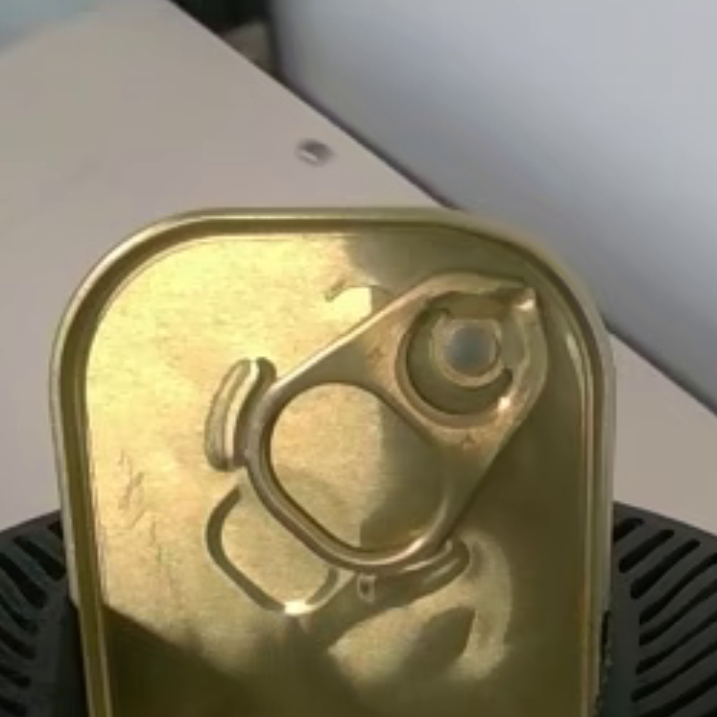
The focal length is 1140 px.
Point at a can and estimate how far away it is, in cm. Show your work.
Pixel: (332, 418)
Edge pixels: (84, 652), (600, 652)
Span in the image = 600 - 84 = 516 px
Real span ≈ 4.7 cm
Depth = focal length · real span / span in the image = 1140 · 4.7 / 516 = 10.4 cm
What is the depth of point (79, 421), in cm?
10.2
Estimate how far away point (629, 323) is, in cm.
49.0
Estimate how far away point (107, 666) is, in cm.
10.5
